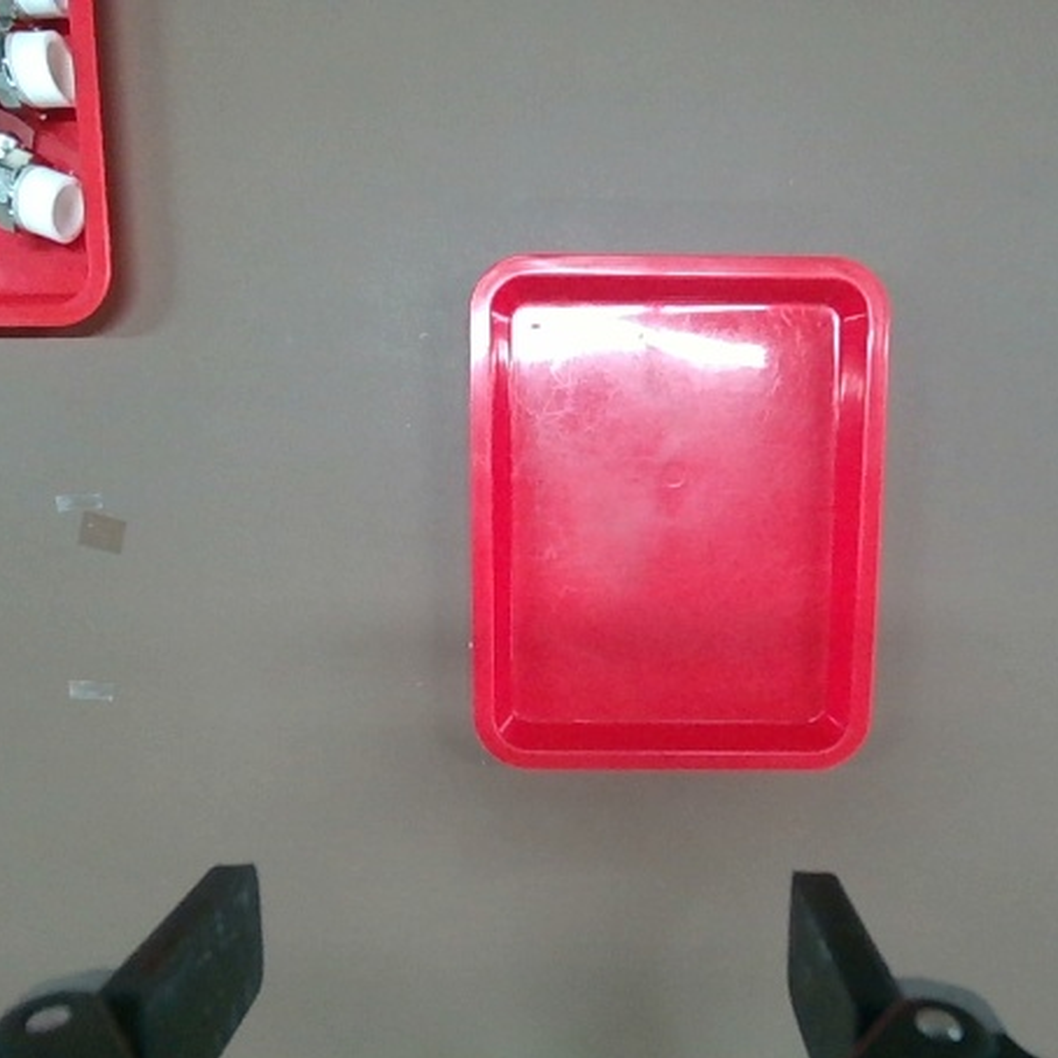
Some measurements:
Planning a pinch grasp: is the red tray at column 676, row 408 narrower than the 50 centimetres finger gap?
yes
What distance is the red tray at column 676, row 408 from the camera at?
about 59.7 centimetres
